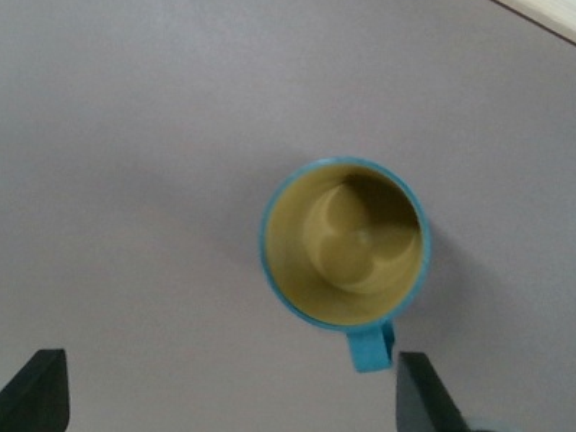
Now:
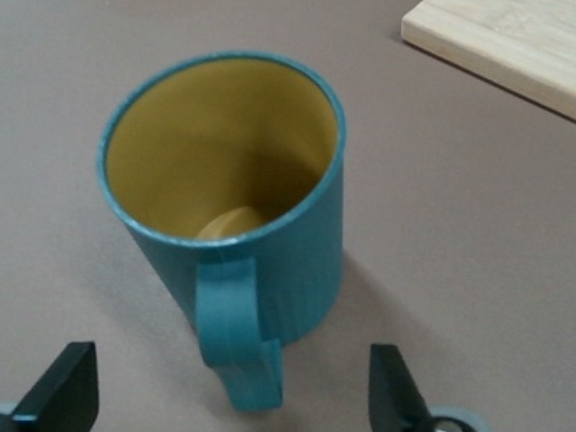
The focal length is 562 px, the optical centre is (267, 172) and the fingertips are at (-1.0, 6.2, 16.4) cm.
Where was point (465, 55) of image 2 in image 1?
[516, 4]
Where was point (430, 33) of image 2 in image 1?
out of view
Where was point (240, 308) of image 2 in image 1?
[378, 356]
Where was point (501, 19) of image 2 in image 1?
out of view
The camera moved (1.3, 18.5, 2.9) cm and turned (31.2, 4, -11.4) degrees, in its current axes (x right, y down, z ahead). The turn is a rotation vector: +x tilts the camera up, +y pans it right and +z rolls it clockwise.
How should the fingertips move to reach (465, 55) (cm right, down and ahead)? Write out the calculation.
In image 1: (516, 4)
Lens distortion: small
Corrected for the turn = (516, 4) rotated by (-31.2, -4, 11.4) degrees = (469, 365)
Disparity in y = 365 − 55 = 310 px
Pixels from centre = 365 − 172 = 193 px
Depth = (focal length × move down − pixels from centre × move ahead) / disparity = (562 × 18.5 − 193 × 2.9) / 310 = (10397 − 559.7) / 310 = 9837.3 / 310 = 31.7 cm
Right of the camera = (x − centre x) × depth / focal length = (465 − 267) × 31.7 / 562 = 11.2 cm
Down from the camera = (y − centre y) × depth / focal length = (55 − 172) × 31.7 / 562 = -6.6 cm
From the fingertips = (right, down, depth) − fingertips = (11.2, -6.6, 31.7) − (-1.0, 6.2, 16.4) = (12.2, -12.8, 15.3) cm
Between the fingers? no
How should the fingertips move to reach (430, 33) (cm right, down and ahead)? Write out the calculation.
In image 1: out of view, so can't triangulate
Depth ≈ 32.8 cm
Right of the camera = (x − centre x) × depth / focal length = (430 − 267) × 32.8 / 562 = 9.5 cm
Down from the camera = (y − centre y) × depth / focal length = (33 − 172) × 32.8 / 562 = -8.1 cm
From the fingertips = (right, down, depth) − fingertips = (9.5, -8.1, 32.8) − (-1.0, 6.2, 16.4) = (10.5, -14.3, 16.4) cm
Between the fingers? no
